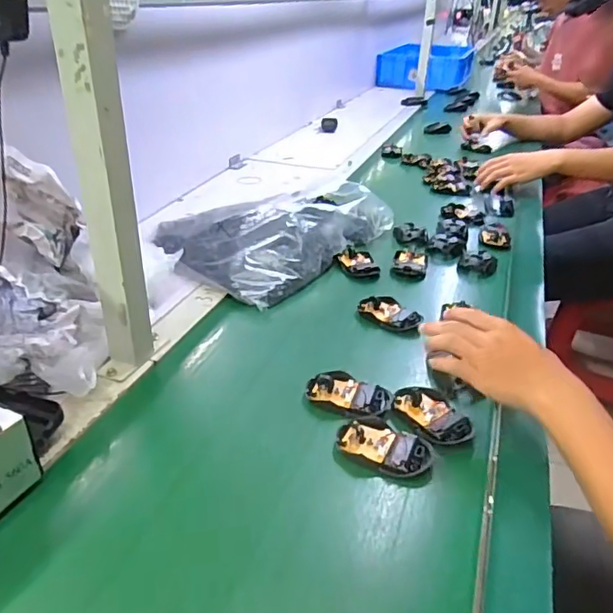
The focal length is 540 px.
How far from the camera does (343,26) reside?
8.101 ft

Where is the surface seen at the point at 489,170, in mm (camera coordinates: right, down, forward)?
(438, -326, 1296)

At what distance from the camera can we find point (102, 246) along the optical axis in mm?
582

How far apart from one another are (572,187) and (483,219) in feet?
5.86

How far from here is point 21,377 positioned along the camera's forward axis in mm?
636

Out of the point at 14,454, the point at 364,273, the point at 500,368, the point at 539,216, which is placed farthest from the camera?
the point at 539,216

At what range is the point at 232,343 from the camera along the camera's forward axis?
732mm

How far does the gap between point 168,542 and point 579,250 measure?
5.357 ft

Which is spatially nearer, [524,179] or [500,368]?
[500,368]

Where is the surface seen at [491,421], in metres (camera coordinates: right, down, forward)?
(0.202, 0.126, 0.593)

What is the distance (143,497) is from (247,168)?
105.0cm

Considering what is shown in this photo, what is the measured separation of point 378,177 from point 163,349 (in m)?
0.87

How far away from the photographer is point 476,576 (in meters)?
0.44

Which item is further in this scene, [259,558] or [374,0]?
[374,0]

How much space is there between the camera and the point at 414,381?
0.66m

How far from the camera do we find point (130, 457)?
0.55m

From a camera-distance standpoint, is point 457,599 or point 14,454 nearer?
point 457,599

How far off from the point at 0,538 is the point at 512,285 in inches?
29.64

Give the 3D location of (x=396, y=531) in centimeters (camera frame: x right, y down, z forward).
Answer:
(8.0, 20.1, 48.4)

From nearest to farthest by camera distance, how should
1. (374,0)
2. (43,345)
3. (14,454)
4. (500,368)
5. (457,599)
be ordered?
(457,599)
(14,454)
(500,368)
(43,345)
(374,0)

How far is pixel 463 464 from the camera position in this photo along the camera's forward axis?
554mm

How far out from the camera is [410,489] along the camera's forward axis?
20.35 inches

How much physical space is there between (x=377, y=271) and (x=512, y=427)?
0.38 meters
